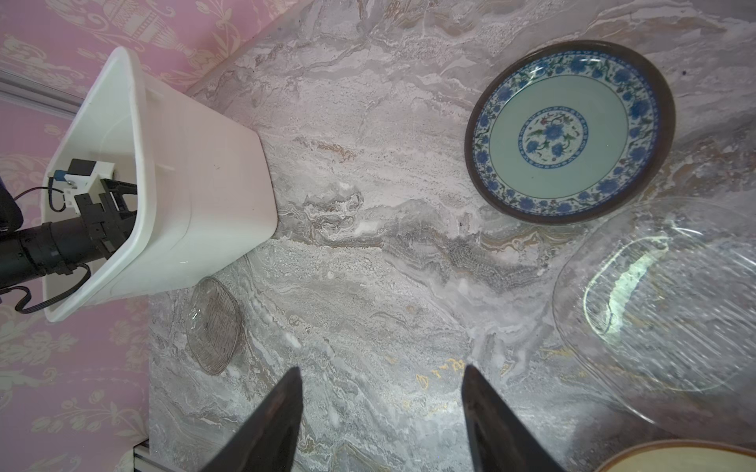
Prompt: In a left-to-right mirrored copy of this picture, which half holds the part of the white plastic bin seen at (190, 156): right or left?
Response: Right

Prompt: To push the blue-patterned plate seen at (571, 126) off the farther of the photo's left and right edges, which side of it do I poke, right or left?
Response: Right

